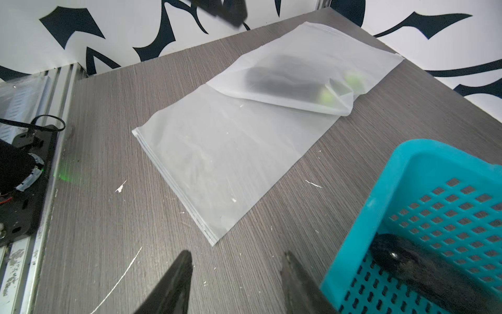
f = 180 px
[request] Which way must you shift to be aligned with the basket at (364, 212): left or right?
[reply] right
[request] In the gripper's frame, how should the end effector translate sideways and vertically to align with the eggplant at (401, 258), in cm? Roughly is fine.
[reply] right: 15 and down: 7
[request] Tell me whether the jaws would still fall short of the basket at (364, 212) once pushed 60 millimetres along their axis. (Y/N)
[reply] N
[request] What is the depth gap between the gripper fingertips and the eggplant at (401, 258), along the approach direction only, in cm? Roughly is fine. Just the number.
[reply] 5
